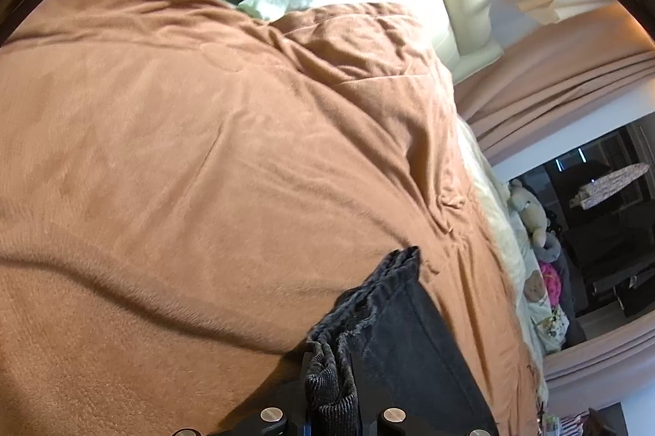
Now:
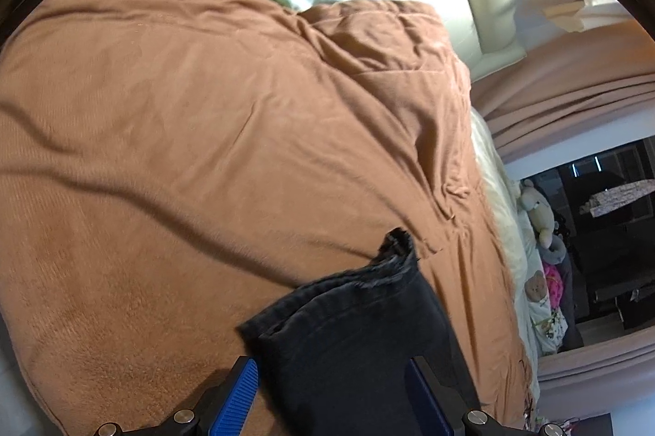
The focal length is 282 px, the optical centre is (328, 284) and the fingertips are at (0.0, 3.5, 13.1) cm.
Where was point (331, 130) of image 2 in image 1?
[315, 148]
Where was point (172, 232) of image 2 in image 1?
[120, 310]
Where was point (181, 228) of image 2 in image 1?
[129, 304]
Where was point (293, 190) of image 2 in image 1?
[275, 227]
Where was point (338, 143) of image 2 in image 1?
[324, 162]
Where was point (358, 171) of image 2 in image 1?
[349, 193]
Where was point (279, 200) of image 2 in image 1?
[258, 243]
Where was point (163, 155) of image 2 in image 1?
[105, 201]
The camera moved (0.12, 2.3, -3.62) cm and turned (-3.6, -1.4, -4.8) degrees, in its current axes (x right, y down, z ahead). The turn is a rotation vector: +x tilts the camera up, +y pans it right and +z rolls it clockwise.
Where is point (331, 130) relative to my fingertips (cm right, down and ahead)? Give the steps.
In image 1: (315, 148)
Lens distortion: too large to triangulate
Depth by eye ≈ 26.9 cm
Right of the camera ≈ 0.3 cm
Down from the camera ≈ -16.5 cm
Offset = (right, down, depth) - fingertips = (0.3, -16.5, 26.9) - (0.0, 3.5, 13.1) = (0.3, -20.0, 13.8) cm
Between the fingers? no
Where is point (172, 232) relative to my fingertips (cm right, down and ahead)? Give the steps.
In image 1: (120, 310)
Lens distortion: too large to triangulate
Depth by eye ≈ 11.9 cm
Right of the camera ≈ -7.5 cm
Down from the camera ≈ -2.5 cm
Offset = (right, down, depth) - fingertips = (-7.5, -2.5, 11.9) - (0.0, 3.5, 13.1) = (-7.5, -6.0, -1.2) cm
Between the fingers? no
